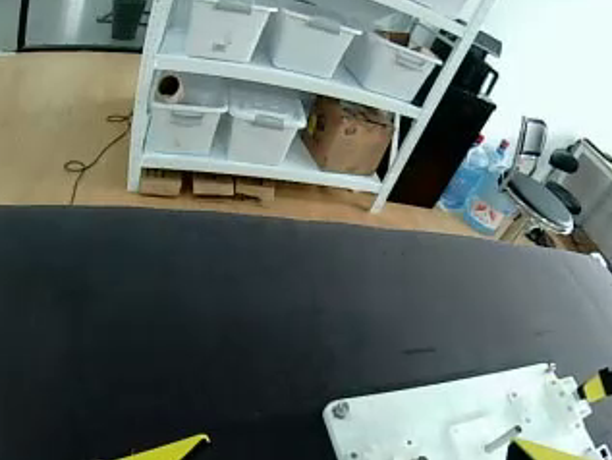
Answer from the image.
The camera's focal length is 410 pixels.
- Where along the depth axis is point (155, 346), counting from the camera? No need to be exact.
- The range from the camera to point (155, 346) is 28 centimetres.
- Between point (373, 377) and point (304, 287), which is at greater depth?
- Comparing how far point (373, 377) and point (304, 287) are from the camera, the farther is point (304, 287).
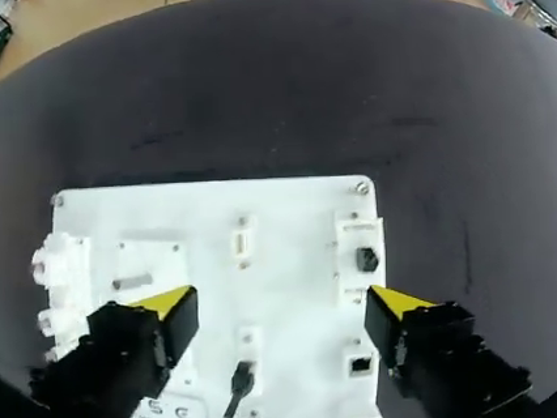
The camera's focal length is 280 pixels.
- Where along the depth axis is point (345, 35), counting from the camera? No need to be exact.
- The range from the camera to point (345, 35) is 22 centimetres.
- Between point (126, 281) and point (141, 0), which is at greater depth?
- Comparing how far point (126, 281) and point (141, 0) are from the camera, the farther is point (141, 0).
